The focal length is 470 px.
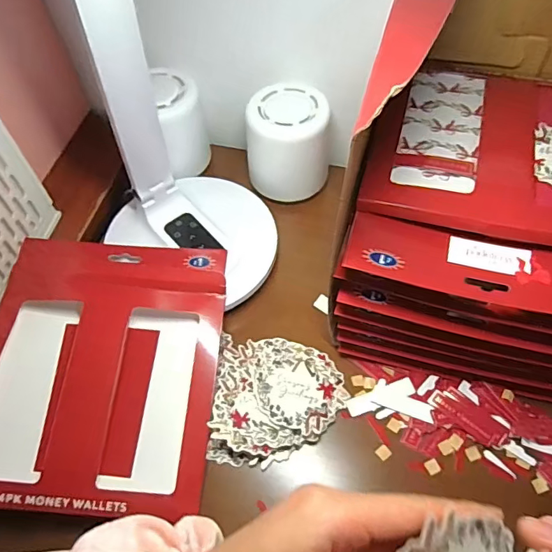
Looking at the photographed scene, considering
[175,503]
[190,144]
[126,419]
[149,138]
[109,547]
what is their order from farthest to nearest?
[190,144]
[149,138]
[126,419]
[175,503]
[109,547]

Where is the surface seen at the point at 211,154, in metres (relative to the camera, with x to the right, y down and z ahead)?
(-0.075, -0.137, 0.567)

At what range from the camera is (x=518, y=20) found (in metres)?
0.393

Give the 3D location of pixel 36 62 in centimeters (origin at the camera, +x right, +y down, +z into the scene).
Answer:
(-24.4, -21.5, 51.0)

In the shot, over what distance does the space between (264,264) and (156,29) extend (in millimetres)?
249

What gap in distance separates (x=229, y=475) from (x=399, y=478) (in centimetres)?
13.5

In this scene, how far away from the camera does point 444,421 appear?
382 mm

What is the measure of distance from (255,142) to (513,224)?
0.848 feet

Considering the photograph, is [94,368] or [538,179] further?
[94,368]

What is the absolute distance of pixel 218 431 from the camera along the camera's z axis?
36.6 cm

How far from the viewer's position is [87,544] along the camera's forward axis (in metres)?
0.198

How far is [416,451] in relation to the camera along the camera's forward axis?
0.373 m

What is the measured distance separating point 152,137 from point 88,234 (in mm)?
140

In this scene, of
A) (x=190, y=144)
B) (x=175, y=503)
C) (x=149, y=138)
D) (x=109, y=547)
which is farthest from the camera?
(x=190, y=144)

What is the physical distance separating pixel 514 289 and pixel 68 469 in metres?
0.341

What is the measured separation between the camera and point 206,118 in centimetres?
55.4

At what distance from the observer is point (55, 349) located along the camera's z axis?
1.315ft

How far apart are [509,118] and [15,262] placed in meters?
0.435

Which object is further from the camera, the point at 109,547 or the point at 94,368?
the point at 94,368

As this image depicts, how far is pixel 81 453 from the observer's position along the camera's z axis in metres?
0.349

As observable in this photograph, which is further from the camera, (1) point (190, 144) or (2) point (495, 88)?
(1) point (190, 144)

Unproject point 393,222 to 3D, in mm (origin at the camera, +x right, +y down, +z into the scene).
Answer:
(84, -36, 340)

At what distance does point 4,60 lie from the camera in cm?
48.1
